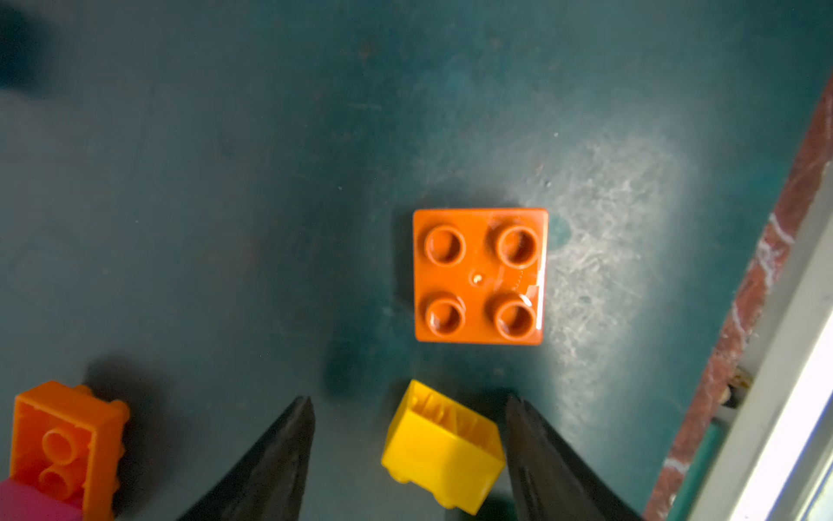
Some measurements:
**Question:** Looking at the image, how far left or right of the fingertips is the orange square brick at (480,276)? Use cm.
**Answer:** 1.6 centimeters to the right.

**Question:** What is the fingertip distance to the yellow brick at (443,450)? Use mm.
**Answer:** 18 millimeters.

